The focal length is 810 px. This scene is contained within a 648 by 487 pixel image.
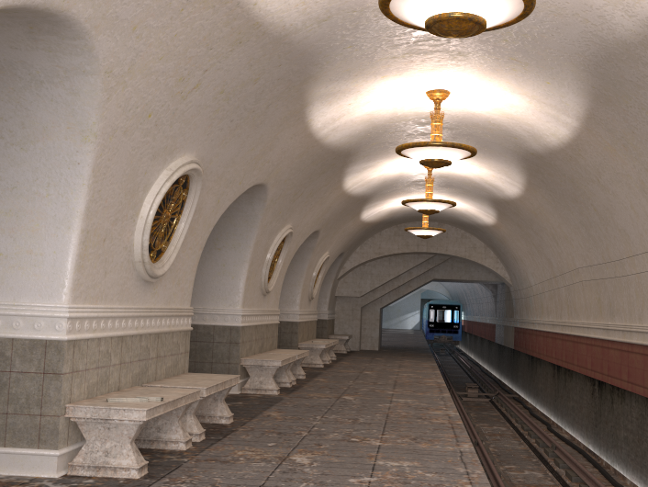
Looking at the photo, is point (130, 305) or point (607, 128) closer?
point (130, 305)

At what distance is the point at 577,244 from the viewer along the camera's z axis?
13633 millimetres

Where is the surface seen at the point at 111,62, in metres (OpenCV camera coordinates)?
(-1.38, -1.18, 5.34)

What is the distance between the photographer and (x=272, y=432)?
8343 millimetres

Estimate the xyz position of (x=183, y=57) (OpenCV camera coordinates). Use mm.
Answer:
(-1049, -1387, 6121)

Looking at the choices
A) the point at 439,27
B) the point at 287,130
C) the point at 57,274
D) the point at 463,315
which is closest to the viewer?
the point at 439,27

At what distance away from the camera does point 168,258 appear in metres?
7.97

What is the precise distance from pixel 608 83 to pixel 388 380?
8486mm

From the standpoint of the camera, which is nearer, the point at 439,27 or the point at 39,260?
the point at 439,27

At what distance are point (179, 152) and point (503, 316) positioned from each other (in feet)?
72.2

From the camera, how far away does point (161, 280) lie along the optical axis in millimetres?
8093

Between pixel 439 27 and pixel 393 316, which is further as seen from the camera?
pixel 393 316

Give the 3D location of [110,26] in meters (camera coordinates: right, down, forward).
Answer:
(-1.31, -1.33, 5.05)

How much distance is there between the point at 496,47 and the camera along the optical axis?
8.14 meters

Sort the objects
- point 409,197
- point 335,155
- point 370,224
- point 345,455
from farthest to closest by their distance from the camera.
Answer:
point 370,224
point 409,197
point 335,155
point 345,455

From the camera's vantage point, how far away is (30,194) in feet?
19.7

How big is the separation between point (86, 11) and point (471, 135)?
8.26m

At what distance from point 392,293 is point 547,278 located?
938 cm

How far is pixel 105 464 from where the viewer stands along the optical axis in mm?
5978

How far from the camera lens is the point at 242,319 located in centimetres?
1202

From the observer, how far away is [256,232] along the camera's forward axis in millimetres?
11740

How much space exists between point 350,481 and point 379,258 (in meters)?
19.1

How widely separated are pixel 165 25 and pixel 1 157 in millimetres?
1541
